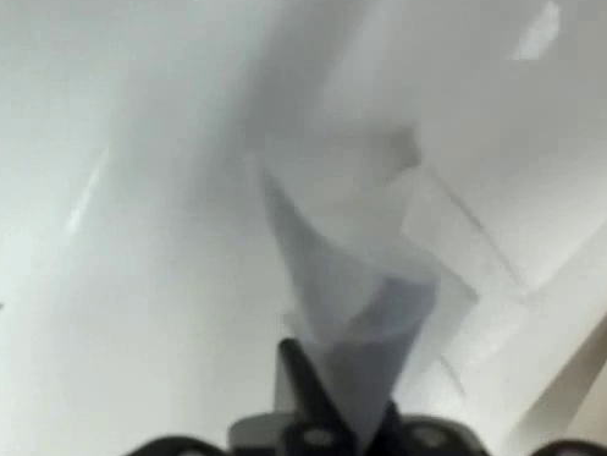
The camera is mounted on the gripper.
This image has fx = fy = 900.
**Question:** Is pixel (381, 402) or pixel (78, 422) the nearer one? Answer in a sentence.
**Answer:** That's pixel (381, 402).

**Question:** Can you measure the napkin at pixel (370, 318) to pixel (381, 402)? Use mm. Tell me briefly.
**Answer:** ~16 millimeters

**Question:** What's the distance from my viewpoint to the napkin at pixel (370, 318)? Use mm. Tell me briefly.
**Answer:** Depth: 151 millimeters.

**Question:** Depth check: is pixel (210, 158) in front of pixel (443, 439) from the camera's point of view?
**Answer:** no

